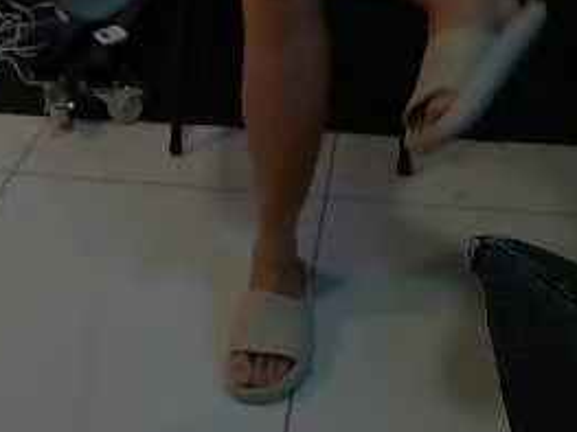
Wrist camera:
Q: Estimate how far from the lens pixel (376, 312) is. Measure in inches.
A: Roughly 44.4 inches
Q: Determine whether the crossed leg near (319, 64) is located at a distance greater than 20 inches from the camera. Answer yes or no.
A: Yes
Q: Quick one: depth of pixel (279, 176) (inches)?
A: Roughly 42.3 inches
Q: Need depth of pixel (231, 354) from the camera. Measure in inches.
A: Roughly 41.2 inches
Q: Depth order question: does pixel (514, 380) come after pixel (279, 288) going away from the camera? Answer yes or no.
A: No
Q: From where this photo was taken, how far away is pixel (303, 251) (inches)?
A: Roughly 47.7 inches
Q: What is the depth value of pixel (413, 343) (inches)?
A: Roughly 43.1 inches
